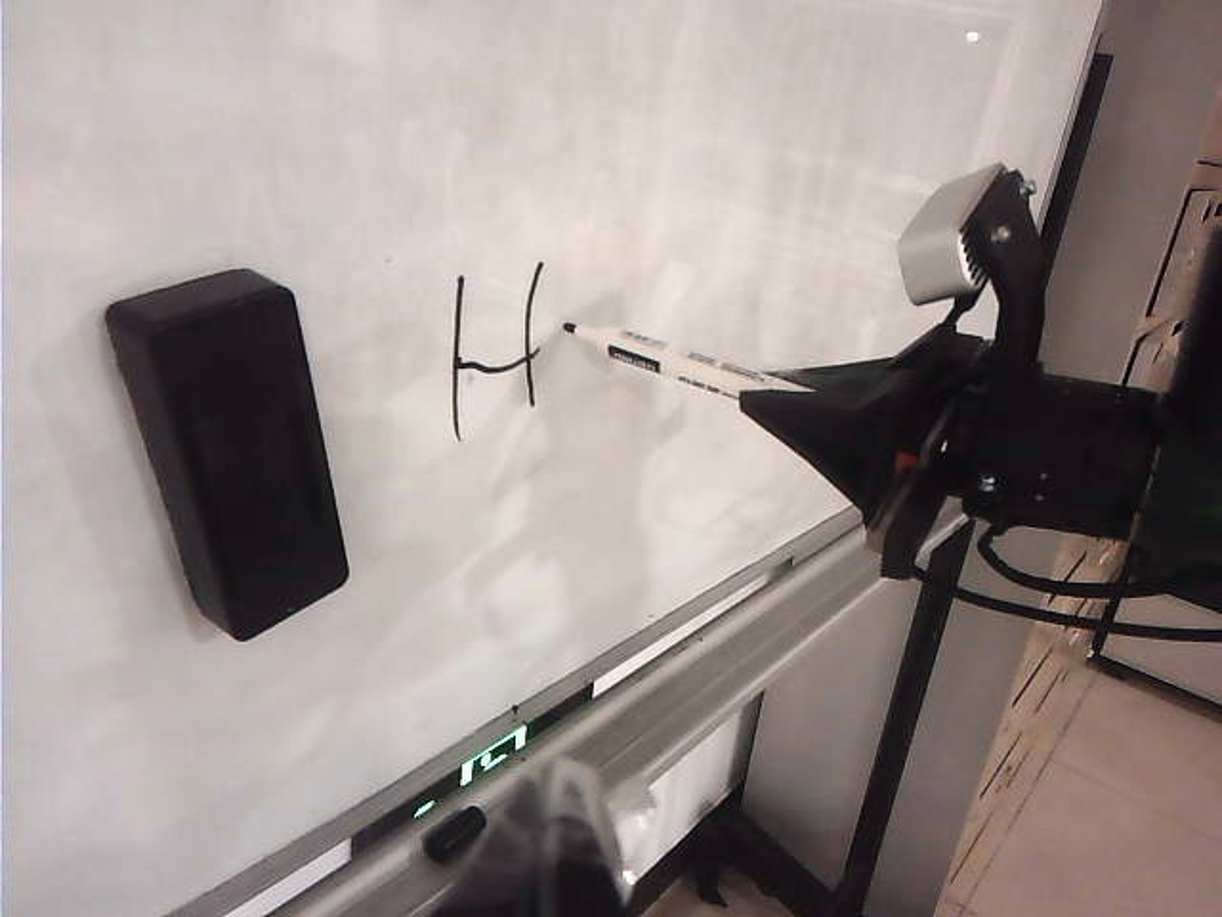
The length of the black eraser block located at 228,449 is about 5in.
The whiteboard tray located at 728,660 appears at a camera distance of 26in.
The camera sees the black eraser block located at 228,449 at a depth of 11in.
